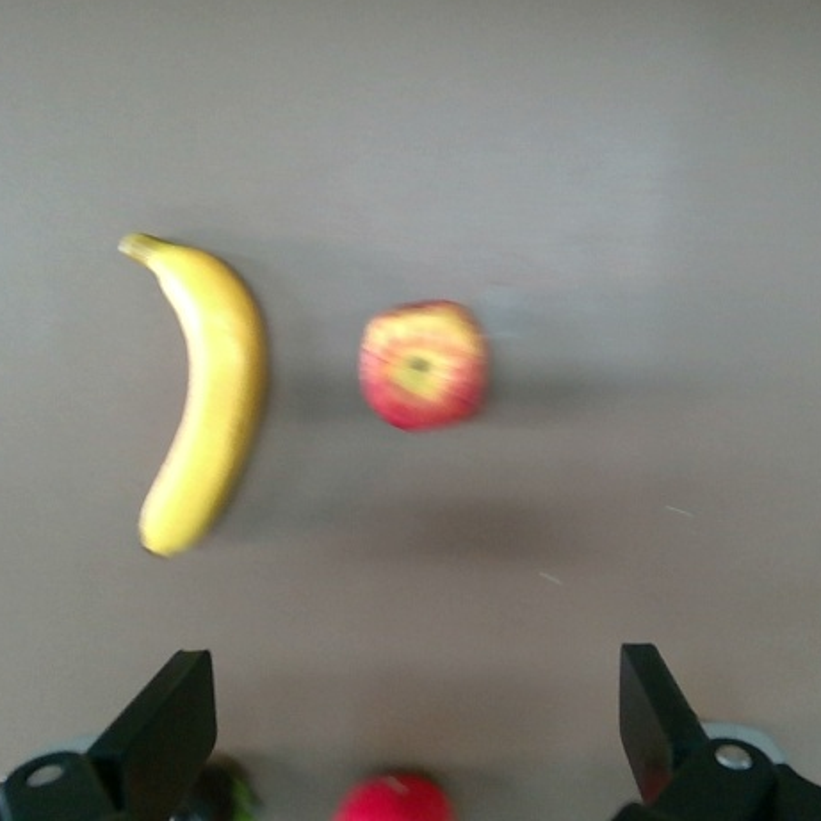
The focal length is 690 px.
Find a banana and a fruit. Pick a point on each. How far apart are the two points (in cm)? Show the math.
Banana: pixel (216, 308), depth ≈ 38.2 cm
Fruit: pixel (421, 349), depth ≈ 35.1 cm
Difference across the image ≈ 11.8 cm
Depth difference = 38.2 − 35.1 = 3.1 cm
Distance = √(difference across the image² + depth difference²) = √(11.8² + 3.1²) = 12.2 cm
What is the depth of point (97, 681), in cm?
45.5
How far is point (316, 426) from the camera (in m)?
0.421
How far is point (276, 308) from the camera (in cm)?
41.0
